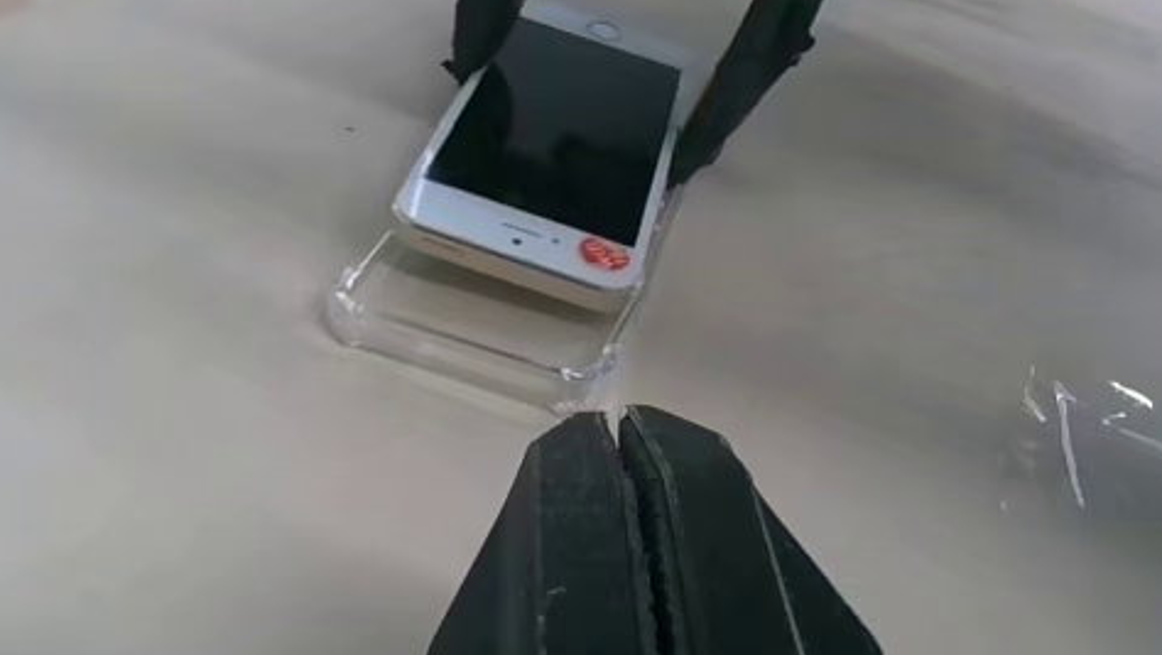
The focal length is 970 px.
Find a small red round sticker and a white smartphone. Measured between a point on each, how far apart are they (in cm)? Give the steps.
Small red round sticker: pixel (601, 253), depth ≈ 20.4 cm
White smartphone: pixel (535, 185), depth ≈ 21.6 cm
Difference across the image ≈ 2.2 cm
Depth difference = 21.6 - 20.4 = 1.2 cm
Straight-line distance = sqrt(difference across the image^2 + depth difference^2) = sqrt(2.2^2 + 1.2^2) = 2.5 cm
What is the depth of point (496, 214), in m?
0.21
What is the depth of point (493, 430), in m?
0.18
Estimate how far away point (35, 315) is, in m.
0.18
